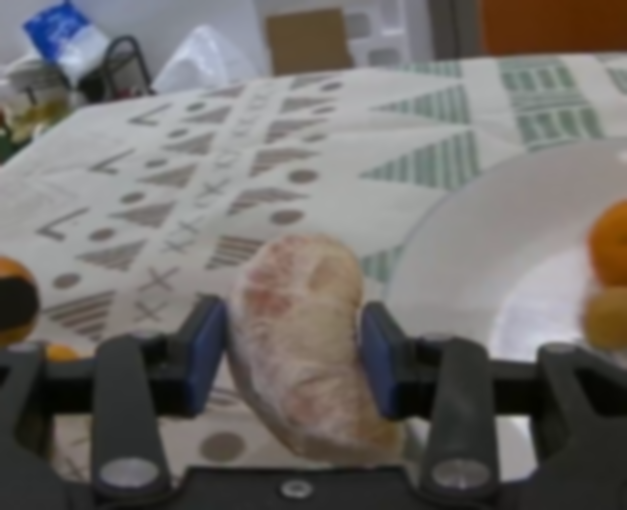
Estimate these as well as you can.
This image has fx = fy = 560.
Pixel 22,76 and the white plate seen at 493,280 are 206 centimetres apart.
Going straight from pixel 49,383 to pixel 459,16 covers 169 centimetres.
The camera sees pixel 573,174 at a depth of 25 centimetres.
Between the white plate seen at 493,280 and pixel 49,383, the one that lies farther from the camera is the white plate seen at 493,280.
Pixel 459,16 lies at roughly 154 centimetres from the camera.
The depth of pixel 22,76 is 182 centimetres.
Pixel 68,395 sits 9 centimetres from the camera.
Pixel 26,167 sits 49 centimetres from the camera.
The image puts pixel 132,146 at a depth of 46 centimetres.
